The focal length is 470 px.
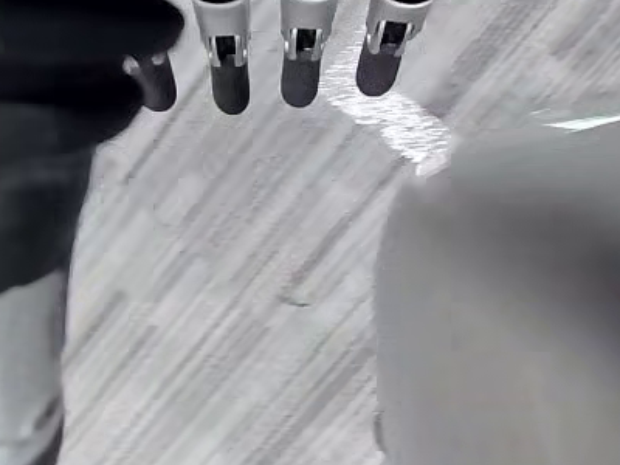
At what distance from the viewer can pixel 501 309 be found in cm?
11.9

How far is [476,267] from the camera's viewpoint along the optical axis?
142 mm

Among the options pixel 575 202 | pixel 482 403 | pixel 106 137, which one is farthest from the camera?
pixel 575 202

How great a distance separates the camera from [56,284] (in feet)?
0.227

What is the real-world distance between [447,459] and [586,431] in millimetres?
43

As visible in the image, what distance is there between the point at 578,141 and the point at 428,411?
0.140 m

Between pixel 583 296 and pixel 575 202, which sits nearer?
pixel 583 296

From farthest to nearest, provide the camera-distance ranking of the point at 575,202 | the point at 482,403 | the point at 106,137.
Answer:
the point at 575,202 > the point at 482,403 > the point at 106,137

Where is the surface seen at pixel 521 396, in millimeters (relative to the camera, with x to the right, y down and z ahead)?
(55, 43, 138)

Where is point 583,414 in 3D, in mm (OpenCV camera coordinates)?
(54, 36, 105)

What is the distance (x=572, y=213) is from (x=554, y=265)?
0.209ft

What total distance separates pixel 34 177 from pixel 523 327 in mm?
115

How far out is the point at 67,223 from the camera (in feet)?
0.213

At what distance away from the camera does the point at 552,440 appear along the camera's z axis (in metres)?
0.109

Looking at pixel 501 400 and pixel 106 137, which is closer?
pixel 106 137

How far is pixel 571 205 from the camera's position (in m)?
0.211

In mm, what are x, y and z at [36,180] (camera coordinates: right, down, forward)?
(-35, -7, 56)

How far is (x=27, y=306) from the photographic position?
6.5cm

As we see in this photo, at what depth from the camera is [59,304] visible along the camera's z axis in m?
0.073

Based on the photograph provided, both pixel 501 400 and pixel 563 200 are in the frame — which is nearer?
pixel 501 400

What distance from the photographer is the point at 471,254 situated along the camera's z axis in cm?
16.2

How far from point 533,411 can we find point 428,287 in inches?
2.24
